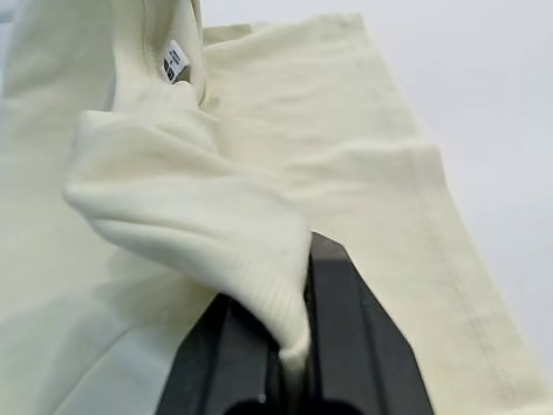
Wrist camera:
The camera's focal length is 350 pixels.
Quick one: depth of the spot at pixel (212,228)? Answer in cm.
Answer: About 7.0 cm.
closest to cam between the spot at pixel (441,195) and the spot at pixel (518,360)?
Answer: The spot at pixel (518,360).
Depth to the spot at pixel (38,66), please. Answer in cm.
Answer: About 23.4 cm.
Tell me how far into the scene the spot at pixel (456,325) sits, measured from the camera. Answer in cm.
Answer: About 15.0 cm.
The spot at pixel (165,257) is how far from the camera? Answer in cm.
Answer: About 6.7 cm.
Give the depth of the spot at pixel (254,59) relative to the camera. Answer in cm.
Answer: About 27.0 cm.
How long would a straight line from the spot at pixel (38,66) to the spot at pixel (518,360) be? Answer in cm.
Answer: About 30.9 cm.
